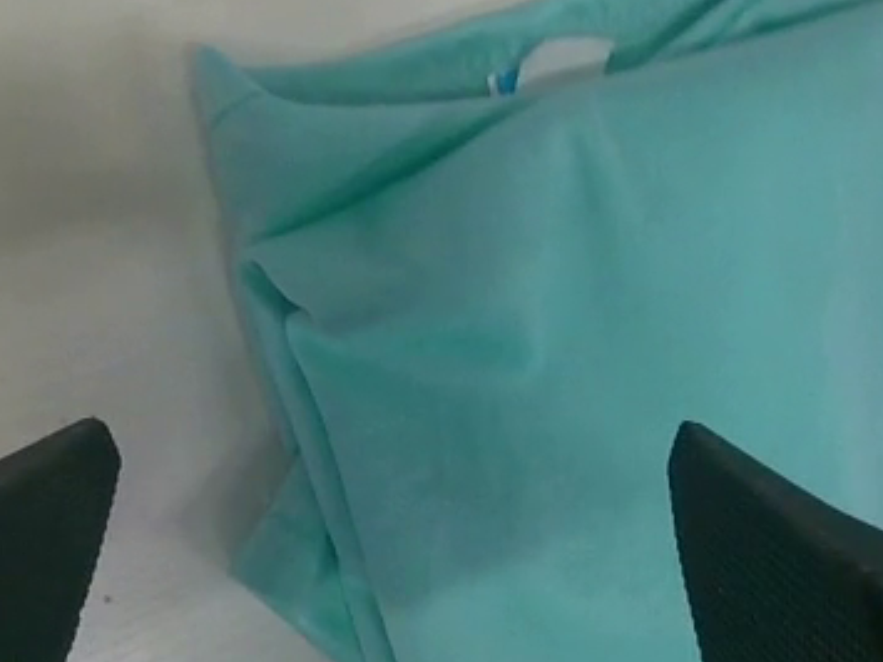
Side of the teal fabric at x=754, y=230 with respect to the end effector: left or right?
right
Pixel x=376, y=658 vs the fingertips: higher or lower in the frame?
lower
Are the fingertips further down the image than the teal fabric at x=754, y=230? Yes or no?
yes
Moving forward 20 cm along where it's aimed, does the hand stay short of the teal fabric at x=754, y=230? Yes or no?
no
